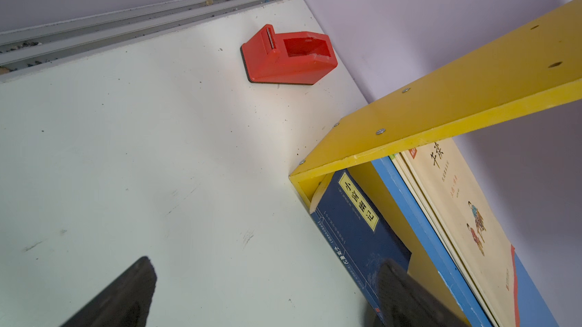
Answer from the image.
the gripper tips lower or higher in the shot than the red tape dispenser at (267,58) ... lower
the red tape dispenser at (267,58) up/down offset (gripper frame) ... 34 mm up
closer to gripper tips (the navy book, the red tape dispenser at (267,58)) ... red tape dispenser
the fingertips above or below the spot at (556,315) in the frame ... above
